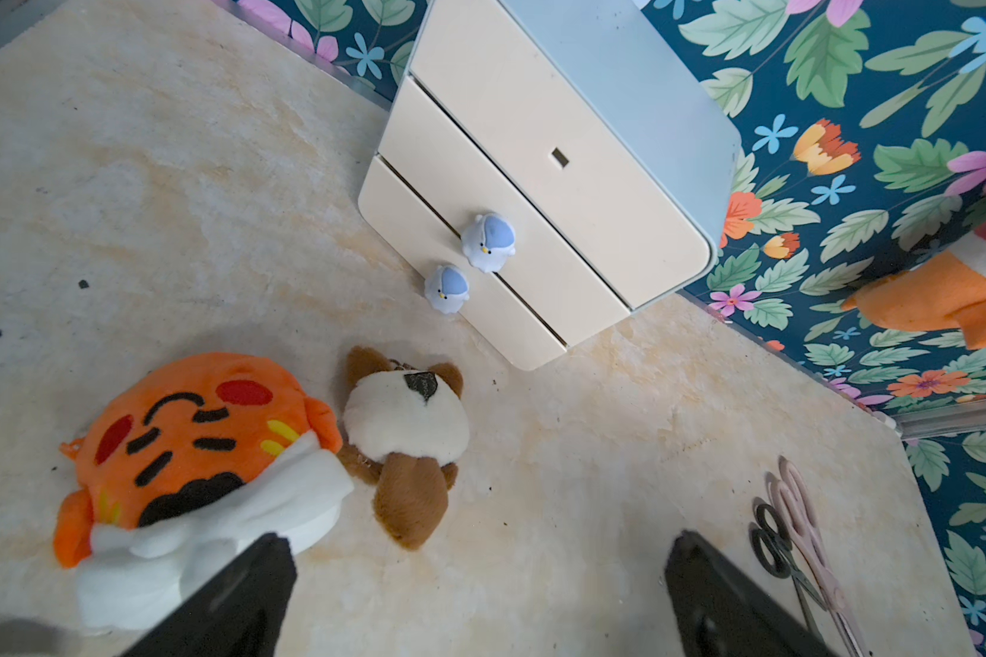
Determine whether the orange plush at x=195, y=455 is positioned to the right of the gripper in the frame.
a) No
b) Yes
a
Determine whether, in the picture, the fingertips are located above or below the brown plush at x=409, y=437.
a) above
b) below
b
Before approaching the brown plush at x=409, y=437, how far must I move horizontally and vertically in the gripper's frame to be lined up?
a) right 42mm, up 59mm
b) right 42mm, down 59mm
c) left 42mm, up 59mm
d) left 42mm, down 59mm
d
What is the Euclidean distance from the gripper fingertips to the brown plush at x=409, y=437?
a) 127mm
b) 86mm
a
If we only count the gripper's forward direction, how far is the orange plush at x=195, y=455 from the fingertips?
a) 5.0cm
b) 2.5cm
a
